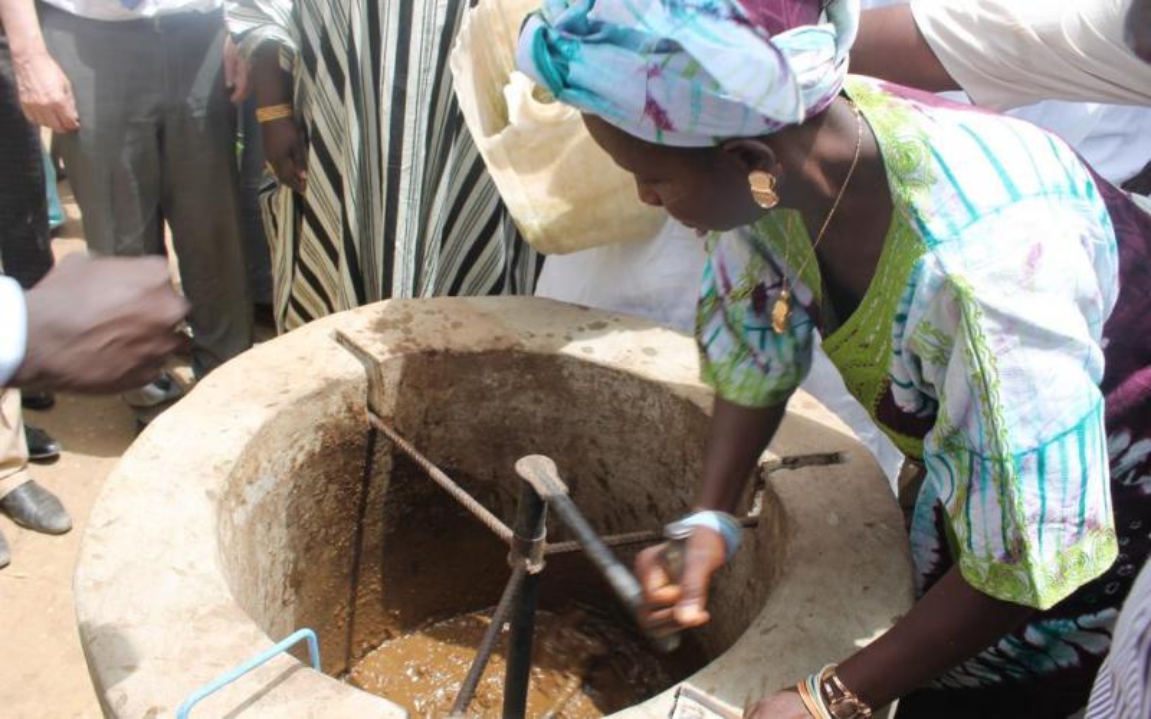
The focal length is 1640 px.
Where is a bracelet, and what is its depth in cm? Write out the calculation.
Location: (714, 525)
Edge pixels: (669, 524), (743, 535)
Size in pixels = sqrt((743 - 669)**2 + (535 - 524)**2) = 75 px
Real size ~ 7.5 cm
Distance from the camera = focal length * real size / size in pixels = 1640 * 7.5 / 75 = 164.0 cm
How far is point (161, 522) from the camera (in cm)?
163.9
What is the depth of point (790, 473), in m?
1.818
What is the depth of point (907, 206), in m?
1.391
